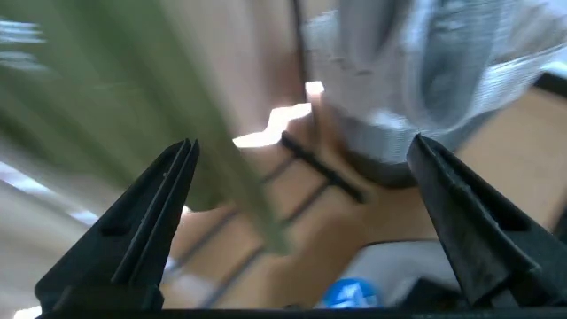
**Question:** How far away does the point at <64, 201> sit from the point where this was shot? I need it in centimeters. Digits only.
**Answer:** 69.1

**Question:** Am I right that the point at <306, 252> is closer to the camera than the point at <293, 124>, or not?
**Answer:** Yep.

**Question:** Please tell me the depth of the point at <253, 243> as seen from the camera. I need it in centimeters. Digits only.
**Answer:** 91.9

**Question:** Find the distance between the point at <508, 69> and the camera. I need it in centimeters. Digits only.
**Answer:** 46.9

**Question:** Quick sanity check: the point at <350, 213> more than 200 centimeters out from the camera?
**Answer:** Nope.

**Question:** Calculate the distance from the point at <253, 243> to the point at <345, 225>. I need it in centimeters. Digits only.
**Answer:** 29.5

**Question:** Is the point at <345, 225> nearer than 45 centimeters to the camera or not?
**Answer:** Nope.

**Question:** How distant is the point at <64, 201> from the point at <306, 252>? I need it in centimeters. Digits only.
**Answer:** 65.3

